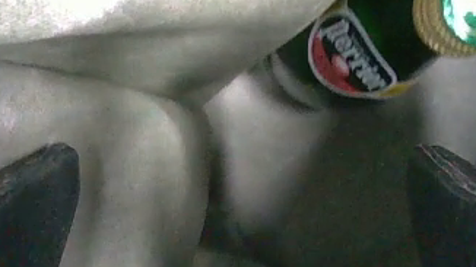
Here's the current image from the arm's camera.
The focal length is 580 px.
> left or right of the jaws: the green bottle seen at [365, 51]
right
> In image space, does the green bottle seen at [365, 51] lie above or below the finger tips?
above
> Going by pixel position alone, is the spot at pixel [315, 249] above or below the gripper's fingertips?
below
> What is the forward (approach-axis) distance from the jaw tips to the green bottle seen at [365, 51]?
64 mm
